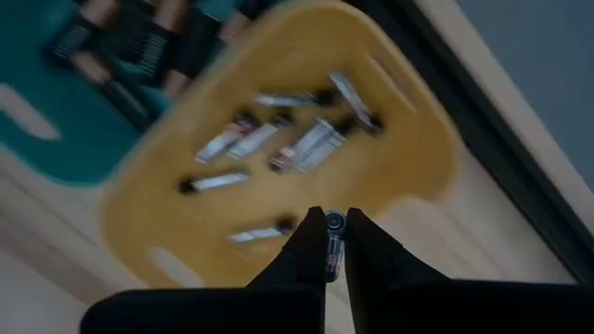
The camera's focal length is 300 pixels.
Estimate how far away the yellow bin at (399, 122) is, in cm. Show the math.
True size ≈ 21.5 cm
Opposite edges: (104, 216), (418, 75)
Size in the image = √((418 − 104)² + (216 − 75)²) = 344 px
Distance from the camera = focal length × true size ÷ size in the image = 300 × 21.5 ÷ 344 = 18.8 cm
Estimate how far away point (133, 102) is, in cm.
17.8
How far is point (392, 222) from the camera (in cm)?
19.9
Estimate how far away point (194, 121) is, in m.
0.181
